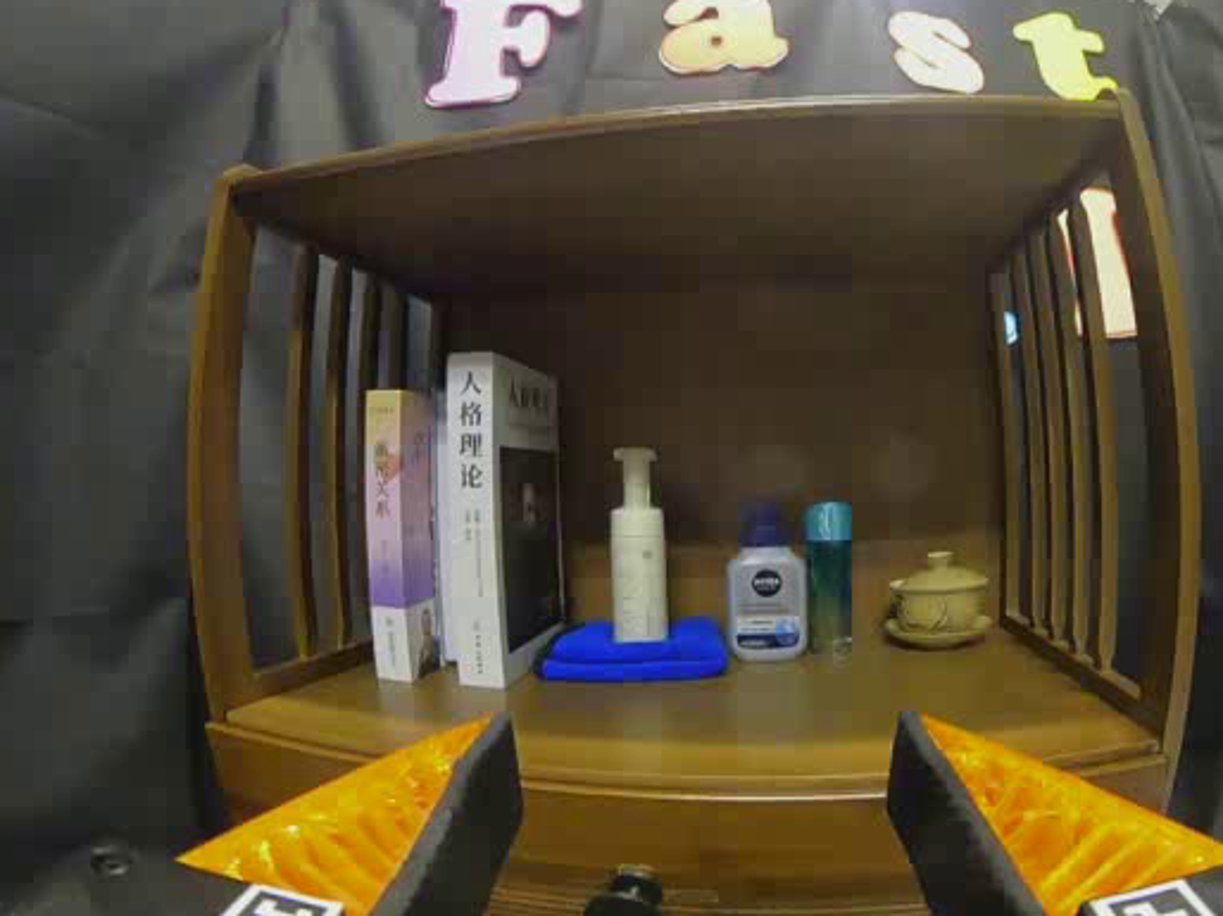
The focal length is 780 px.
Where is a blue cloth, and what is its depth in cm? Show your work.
Pixel: (588, 657)
Endpoints: (545, 655), (721, 647)
Apparent size = √((721 - 545)² + (655 - 647)²) = 176 px
True size ≈ 12.7 cm
Depth = focal length · true size / apparent size = 780 · 12.7 / 176 = 56.3 cm
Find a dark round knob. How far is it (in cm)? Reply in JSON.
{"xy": [619, 914], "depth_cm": 31.1}
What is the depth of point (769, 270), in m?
0.67
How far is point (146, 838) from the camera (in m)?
0.63
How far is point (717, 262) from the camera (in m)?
0.64
